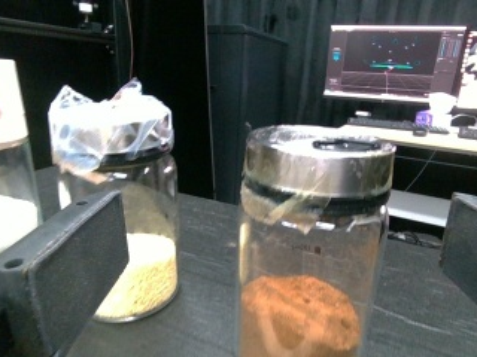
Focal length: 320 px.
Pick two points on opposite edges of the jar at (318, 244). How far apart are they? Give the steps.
True size ≈ 5.2 cm
Opposite edges: (240, 238), (383, 250)
Size in the image = √((383 - 240)² + (250 - 238)²) = 144 px
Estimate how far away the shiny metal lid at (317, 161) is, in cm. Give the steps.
True size ≈ 5.0 cm
Opposite edges: (246, 155), (393, 168)
Size in the image = √((393 - 246)² + (168 - 155)²) = 148 px
Depth = focal length · true size / size in the image = 320 · 5.0 / 148 = 10.8 cm
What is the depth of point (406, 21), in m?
1.703
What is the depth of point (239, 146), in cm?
159.1
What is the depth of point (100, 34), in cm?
127.8
